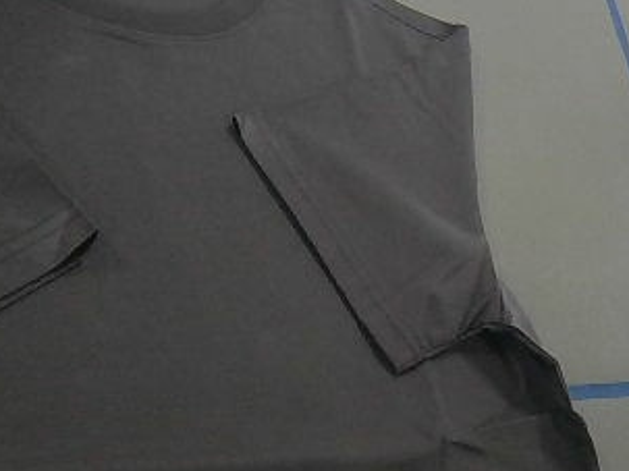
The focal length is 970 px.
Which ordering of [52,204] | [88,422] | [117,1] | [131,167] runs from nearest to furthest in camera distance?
1. [88,422]
2. [52,204]
3. [131,167]
4. [117,1]

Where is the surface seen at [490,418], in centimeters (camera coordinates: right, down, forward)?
(10.1, 10.5, 54.5)

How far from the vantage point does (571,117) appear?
2.329 ft

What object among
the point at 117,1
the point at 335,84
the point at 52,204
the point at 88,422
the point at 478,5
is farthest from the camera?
the point at 478,5

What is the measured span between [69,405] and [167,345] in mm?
57

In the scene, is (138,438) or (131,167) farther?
(131,167)

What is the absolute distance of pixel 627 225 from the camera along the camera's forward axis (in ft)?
2.234

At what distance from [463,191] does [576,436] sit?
0.172 metres

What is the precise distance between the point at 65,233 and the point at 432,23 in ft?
1.053

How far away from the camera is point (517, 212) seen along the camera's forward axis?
0.638m

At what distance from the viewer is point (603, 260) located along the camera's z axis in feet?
2.137

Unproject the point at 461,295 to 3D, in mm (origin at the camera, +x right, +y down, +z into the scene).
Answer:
(87, 35, 568)

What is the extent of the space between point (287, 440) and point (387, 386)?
0.070 meters

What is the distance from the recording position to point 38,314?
466 millimetres

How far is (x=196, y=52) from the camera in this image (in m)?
0.583

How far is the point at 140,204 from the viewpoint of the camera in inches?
20.39

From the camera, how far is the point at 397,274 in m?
0.561

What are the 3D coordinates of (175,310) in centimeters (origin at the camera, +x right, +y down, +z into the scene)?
(-6.9, 3.8, 49.6)

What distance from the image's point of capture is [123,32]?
1.866 ft

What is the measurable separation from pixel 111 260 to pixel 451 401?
199mm

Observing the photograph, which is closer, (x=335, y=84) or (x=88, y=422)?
(x=88, y=422)

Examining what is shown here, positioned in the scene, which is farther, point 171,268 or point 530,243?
point 530,243

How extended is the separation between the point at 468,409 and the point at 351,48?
0.819ft
